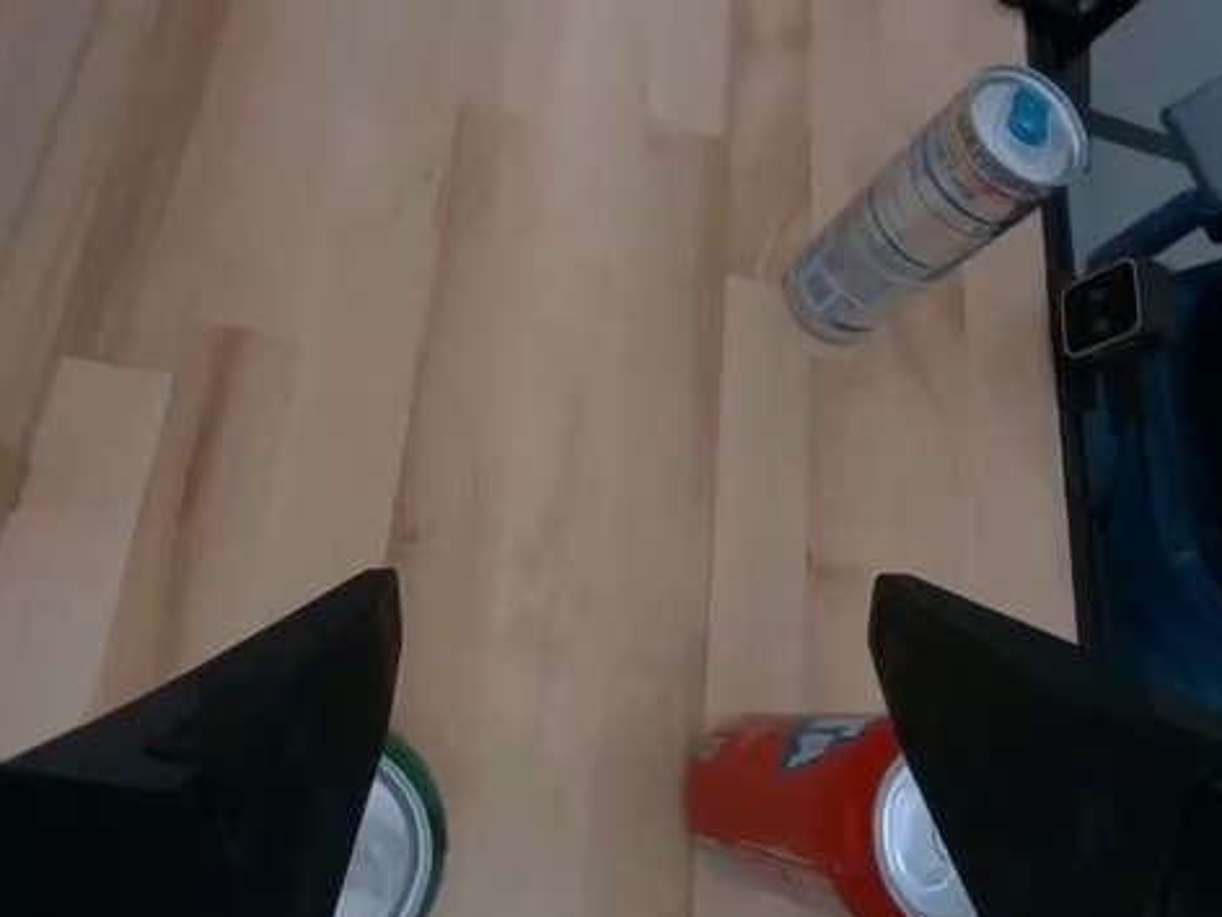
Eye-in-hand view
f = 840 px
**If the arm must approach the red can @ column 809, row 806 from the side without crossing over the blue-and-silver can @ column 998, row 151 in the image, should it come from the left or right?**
left

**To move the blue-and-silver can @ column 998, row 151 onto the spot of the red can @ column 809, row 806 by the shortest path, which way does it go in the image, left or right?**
left

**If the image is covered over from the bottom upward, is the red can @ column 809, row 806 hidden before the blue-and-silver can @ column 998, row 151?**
yes

